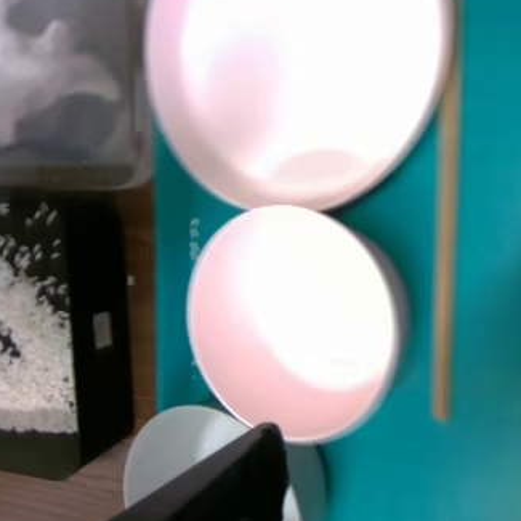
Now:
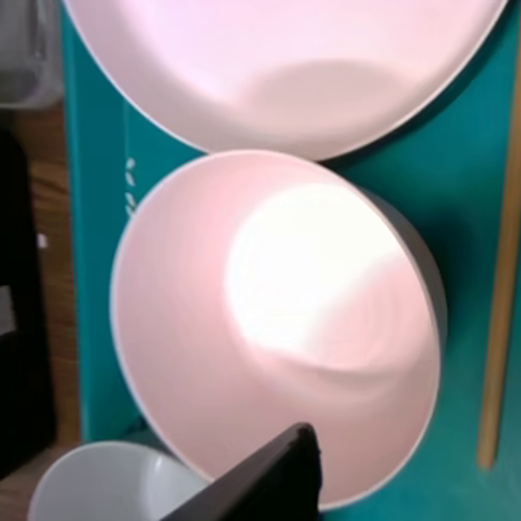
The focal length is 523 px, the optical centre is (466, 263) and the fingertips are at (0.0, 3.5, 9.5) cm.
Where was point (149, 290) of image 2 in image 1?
[213, 306]
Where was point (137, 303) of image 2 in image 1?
[205, 313]
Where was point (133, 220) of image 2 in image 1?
[200, 258]
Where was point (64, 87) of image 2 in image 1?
[153, 172]
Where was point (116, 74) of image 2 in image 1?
[189, 161]
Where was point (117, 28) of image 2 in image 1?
[190, 132]
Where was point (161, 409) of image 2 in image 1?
[222, 383]
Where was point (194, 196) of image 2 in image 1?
[241, 239]
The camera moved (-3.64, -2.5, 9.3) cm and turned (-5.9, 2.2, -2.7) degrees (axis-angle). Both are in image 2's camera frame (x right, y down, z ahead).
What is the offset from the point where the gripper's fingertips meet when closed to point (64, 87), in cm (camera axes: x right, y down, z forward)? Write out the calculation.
Same point in image 1: (153, 172)
Lens distortion: small
Corrected for the turn = (153, 172) rotated by (5.9, -2.2, 2.7) degrees = (123, 96)
Disparity in x = 123 − 64 = 59 px
Pixels from centre = 123 − 466 = -343 px
Depth = (focal length × move right − pixels from centre × move ahead) ÷ disparity = (523 × (-3.64) − (-343) × 9.3) ÷ 59 = (-1903.72 − (-3189.9)) ÷ 59 = 1286.18 ÷ 59 = 21.8 cm
Right of the camera ≈ -17.0 cm
Down from the camera ≈ -7.5 cm
From the fingertips = (right, down, depth) − fingertips = (-17.0, -7.5, 21.8) − (0.0, 3.5, 9.5) = (-17.0, -11.0, 12.3) cm
Would the fingertips close on that exact spot? no
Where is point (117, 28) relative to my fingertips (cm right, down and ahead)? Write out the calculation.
Same point in image 1: (190, 132)
Lens distortion: small
Corrected for the turn = (190, 132) rotated by (5.9, -2.2, 2.7) degrees = (162, 55)
Disparity in x = 162 − 117 = 45 px
Pixels from centre = 162 − 466 = -304 px
Depth = (focal length × move right − pixels from centre × move ahead) ÷ disparity = (523 × (-3.64) − (-304) × 9.3) ÷ 45 = (-1903.72 − (-2827.2)) ÷ 45 = 923.48 ÷ 45 = 20.5 cm
Right of the camera ≈ -13.9 cm
Down from the camera ≈ -9.4 cm
From the fingertips = (right, down, depth) − fingertips = (-13.9, -9.4, 20.5) − (0.0, 3.5, 9.5) = (-13.9, -12.9, 11.0) cm
Would the fingertips close on that exact spot? no
